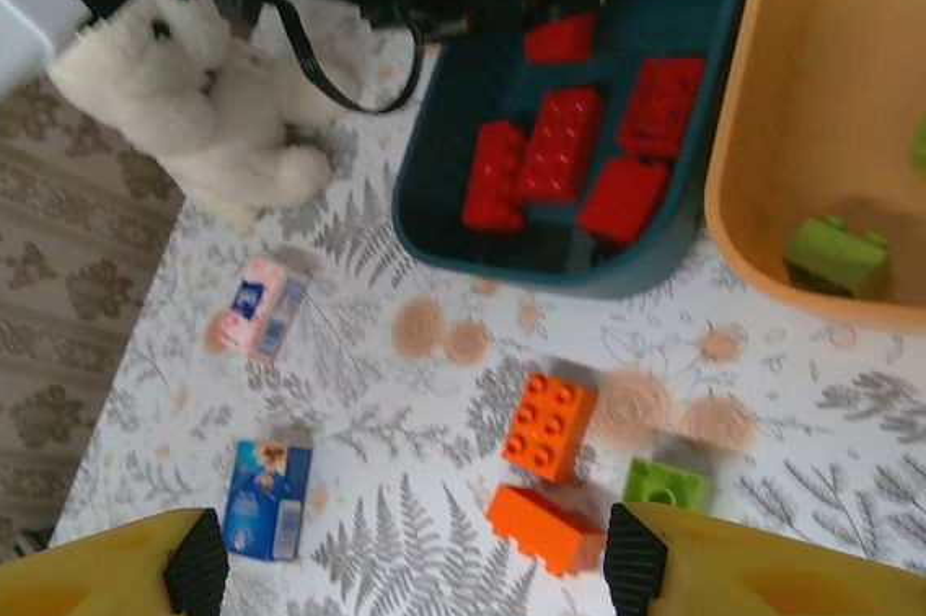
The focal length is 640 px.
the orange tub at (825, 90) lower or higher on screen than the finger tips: higher
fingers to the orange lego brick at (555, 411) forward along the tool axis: 8 inches
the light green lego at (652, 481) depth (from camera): 11 inches
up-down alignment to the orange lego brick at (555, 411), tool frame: 5 inches down
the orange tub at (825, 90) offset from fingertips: 8 inches right, then 1 inch up, then 9 inches forward
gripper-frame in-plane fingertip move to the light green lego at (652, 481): 4 inches right; 5 inches down
